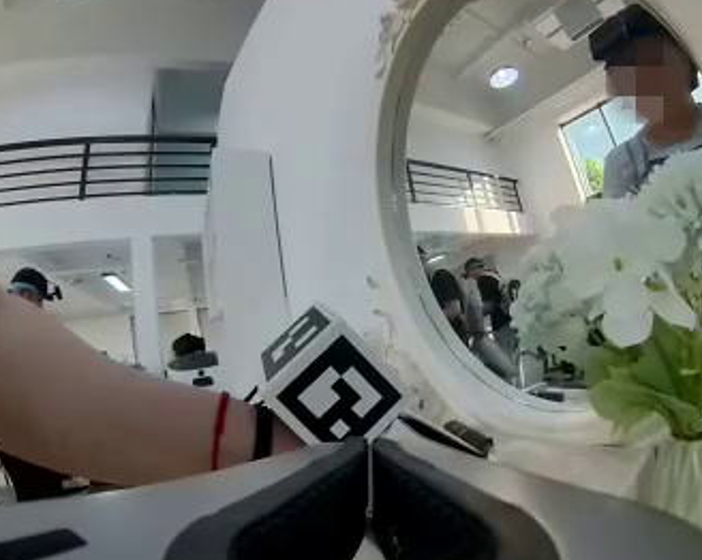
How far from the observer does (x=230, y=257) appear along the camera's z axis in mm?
1252

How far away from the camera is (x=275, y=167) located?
1360 mm

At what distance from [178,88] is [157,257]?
2.495m

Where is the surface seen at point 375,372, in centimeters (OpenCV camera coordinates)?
(1.4, 5.3, 17.9)

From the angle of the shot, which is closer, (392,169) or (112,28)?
(392,169)

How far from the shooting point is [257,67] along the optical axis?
1.643 meters

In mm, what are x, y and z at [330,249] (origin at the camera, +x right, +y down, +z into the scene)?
(-56, -85, 877)

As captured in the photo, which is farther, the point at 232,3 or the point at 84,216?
the point at 232,3

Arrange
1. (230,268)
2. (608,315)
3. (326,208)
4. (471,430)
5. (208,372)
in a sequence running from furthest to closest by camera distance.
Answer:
(208,372)
(230,268)
(326,208)
(471,430)
(608,315)

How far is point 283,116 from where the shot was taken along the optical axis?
121.8 centimetres

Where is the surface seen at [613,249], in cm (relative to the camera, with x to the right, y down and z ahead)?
(9.9, -1.2, 10.1)

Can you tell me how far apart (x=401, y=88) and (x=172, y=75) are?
5.021m

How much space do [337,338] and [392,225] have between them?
0.407 m

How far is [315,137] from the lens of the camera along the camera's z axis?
3.050ft

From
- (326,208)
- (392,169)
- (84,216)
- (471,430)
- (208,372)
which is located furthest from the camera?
(84,216)

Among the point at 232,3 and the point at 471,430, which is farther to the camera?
the point at 232,3

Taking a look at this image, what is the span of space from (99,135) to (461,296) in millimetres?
4769

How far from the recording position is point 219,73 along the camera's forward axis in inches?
164.01

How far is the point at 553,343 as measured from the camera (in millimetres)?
133

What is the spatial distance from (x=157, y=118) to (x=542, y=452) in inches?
196.89

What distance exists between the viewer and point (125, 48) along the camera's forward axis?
3464 mm

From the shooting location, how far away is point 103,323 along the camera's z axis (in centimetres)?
421.1

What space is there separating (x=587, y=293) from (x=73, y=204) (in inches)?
174.03
